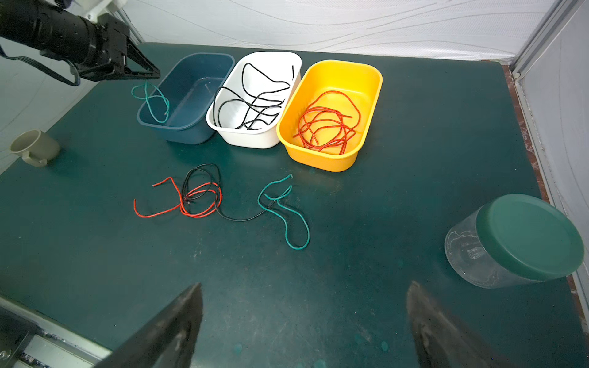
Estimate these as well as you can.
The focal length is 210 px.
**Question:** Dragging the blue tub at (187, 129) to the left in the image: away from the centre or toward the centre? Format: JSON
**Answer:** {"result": "away from the centre"}

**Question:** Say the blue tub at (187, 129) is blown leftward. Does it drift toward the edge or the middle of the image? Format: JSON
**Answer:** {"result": "the edge"}

